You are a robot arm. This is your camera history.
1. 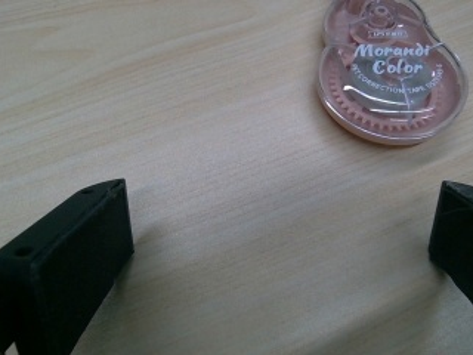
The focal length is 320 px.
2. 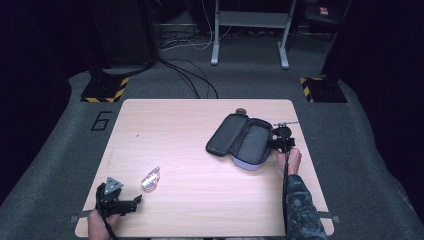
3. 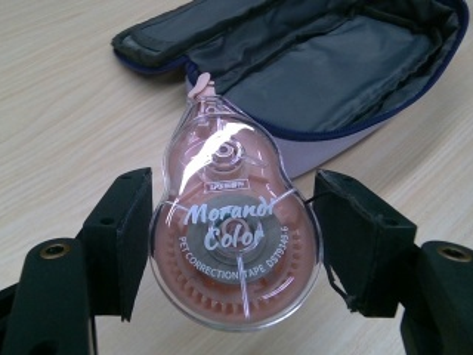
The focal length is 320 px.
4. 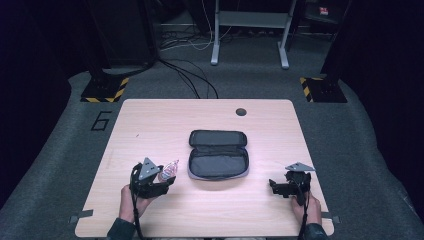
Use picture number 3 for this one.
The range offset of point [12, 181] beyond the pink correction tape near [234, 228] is 13 centimetres.
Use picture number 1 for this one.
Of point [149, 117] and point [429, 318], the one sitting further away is point [149, 117].
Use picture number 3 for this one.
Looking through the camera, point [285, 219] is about 8 centimetres away.
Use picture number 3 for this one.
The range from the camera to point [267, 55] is 28 centimetres.
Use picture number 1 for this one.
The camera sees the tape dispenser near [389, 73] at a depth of 11 centimetres.
